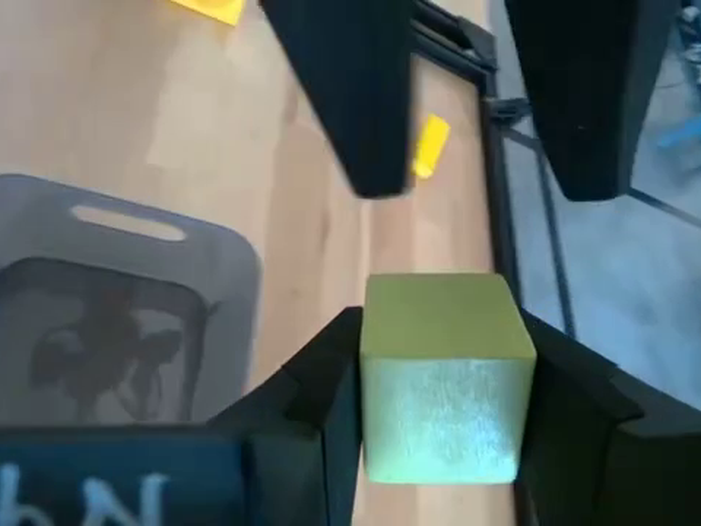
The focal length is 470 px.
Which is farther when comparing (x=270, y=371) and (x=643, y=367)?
(x=643, y=367)

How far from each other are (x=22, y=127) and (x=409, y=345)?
0.337 metres

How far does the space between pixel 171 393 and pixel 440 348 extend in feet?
0.859

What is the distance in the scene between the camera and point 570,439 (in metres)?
0.068

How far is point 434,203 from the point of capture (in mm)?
477

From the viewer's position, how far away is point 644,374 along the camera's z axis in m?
1.999

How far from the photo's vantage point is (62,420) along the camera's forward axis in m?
0.274

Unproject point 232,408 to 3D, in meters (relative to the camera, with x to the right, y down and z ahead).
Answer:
(-0.016, 0.020, 0.066)

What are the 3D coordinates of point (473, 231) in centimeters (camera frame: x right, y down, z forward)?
(13.1, -3.3, 49.2)

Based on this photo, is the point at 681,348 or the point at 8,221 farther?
the point at 681,348

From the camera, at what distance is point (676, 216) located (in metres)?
2.666

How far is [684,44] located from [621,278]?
1976 mm

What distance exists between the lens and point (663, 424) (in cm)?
5.8

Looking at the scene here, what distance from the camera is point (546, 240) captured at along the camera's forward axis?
197.9 cm

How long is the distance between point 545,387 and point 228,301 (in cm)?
25.7

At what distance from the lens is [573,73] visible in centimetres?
9.1

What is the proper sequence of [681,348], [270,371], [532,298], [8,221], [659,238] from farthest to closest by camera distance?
[659,238] > [681,348] > [532,298] > [270,371] > [8,221]
